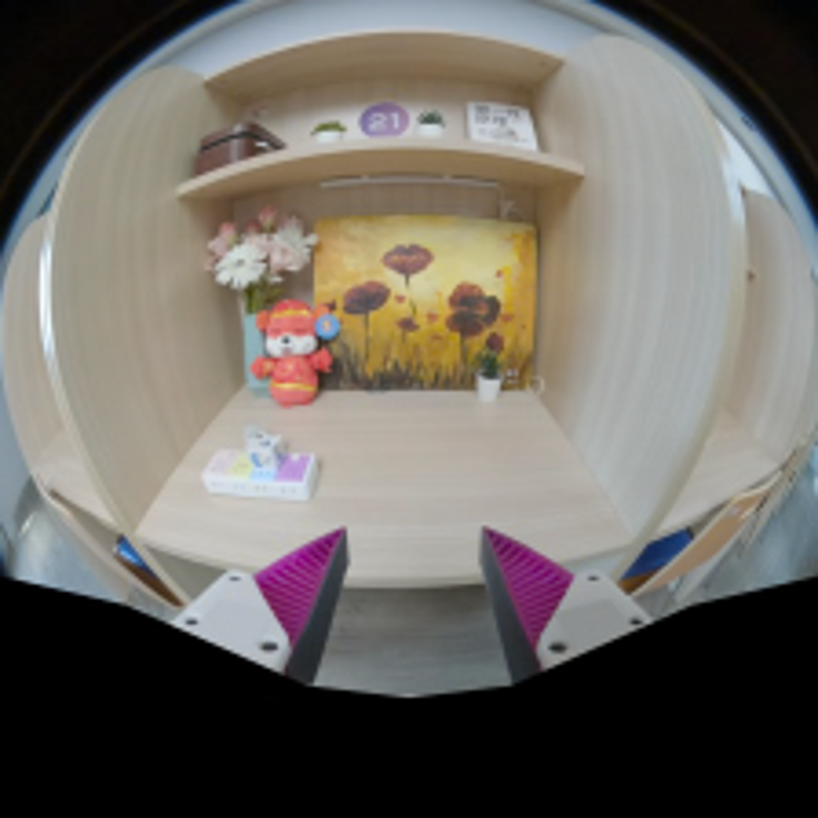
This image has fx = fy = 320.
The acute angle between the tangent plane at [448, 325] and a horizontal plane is 80°.
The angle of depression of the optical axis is 30°.
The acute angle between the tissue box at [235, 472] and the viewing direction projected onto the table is 89°.
